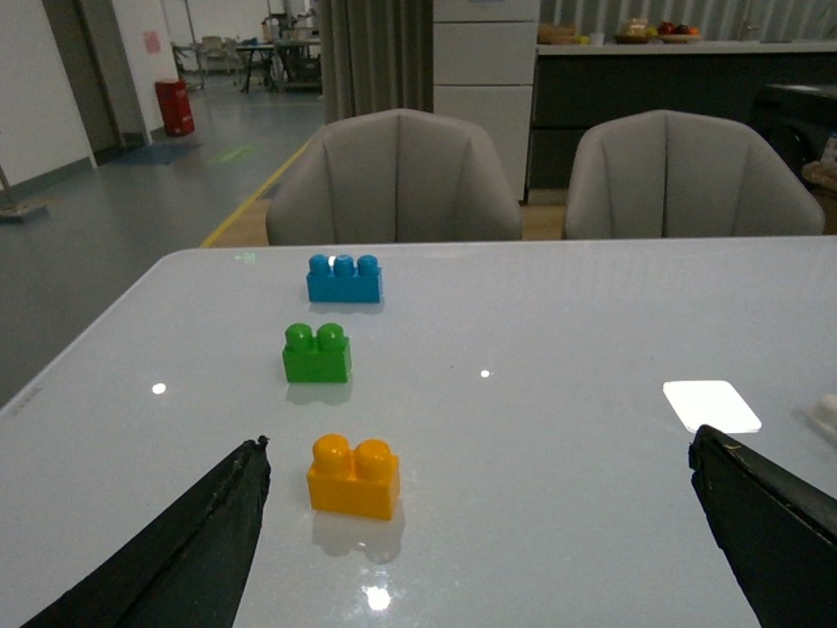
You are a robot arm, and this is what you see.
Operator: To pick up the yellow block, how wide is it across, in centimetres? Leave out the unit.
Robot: 6.7
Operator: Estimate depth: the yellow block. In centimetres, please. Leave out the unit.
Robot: 38.1
